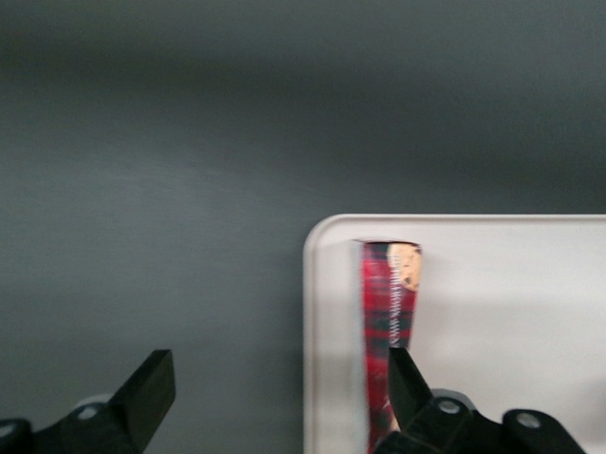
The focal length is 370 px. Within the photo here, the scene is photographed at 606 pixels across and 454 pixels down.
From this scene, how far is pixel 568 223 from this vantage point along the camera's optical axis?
0.328 meters

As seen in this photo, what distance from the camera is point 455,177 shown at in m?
0.329

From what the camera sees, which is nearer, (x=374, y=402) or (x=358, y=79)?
(x=374, y=402)

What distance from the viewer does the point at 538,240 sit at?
32.6 centimetres

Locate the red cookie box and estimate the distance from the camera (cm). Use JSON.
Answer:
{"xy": [387, 313], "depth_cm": 29.6}

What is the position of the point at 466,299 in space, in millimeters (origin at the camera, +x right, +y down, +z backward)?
(143, 64, -321)

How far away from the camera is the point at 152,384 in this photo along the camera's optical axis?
0.418ft

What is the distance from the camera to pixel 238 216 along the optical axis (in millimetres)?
323

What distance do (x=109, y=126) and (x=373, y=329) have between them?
0.287 metres

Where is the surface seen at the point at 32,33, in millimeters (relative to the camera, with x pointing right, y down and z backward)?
(-238, -170, -330)

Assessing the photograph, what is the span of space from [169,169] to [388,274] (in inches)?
8.17

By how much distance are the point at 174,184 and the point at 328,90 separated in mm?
161

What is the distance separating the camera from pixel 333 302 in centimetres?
31.8

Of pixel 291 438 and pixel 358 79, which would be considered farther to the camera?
pixel 358 79

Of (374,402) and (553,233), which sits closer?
(374,402)

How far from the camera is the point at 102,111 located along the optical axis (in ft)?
1.071

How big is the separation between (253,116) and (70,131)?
161 mm

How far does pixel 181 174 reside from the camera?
12.79 inches
